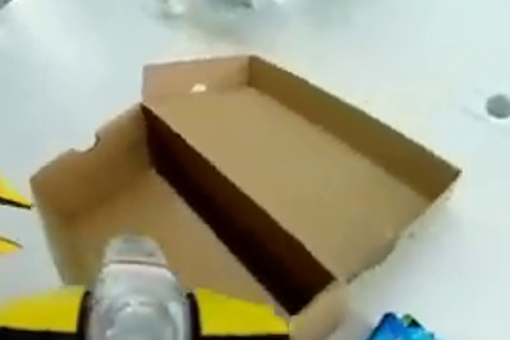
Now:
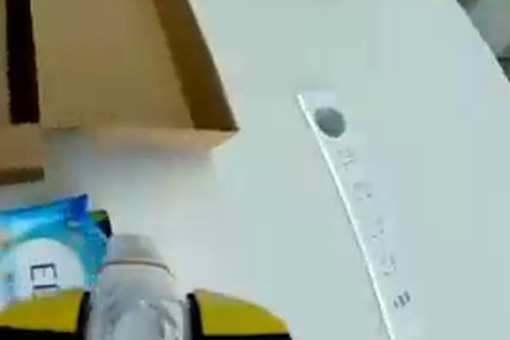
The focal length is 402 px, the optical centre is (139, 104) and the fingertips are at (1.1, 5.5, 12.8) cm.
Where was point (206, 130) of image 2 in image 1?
[443, 191]
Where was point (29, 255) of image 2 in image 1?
out of view
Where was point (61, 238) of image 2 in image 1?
out of view
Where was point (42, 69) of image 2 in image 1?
[296, 234]
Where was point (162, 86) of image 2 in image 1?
[379, 183]
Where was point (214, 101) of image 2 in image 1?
[427, 164]
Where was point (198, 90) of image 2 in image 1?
[406, 164]
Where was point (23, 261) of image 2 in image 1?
out of view
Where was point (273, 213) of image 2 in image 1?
out of view
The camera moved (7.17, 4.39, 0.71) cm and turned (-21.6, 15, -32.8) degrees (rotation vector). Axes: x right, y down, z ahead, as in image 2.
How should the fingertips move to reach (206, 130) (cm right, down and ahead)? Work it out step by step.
Match in image 1: (443, 191)
Lens distortion: too large to triangulate
Depth by eye ~ 30.0 cm
Right of the camera = (x - centre x) * depth / focal length = (206 - 139) * 30.0 / 402 = 5.0 cm
Down from the camera = (y - centre y) * depth / focal length = (130 - 104) * 30.0 / 402 = 1.9 cm
From the fingertips = (right, down, depth) - fingertips = (5.0, 1.9, 30.0) - (1.1, 5.5, 12.8) = (3.9, -3.6, 17.2) cm
Between the fingers? no
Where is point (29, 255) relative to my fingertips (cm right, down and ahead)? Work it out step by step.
Match in image 1: out of view, so can't triangulate
Depth by eye ~ 25.2 cm
Right of the camera ~ -7.4 cm
Down from the camera ~ 10.2 cm
From the fingertips = (right, down, depth) - fingertips = (-7.4, 10.2, 25.2) - (1.1, 5.5, 12.8) = (-8.5, 4.7, 12.4) cm
Between the fingers? no
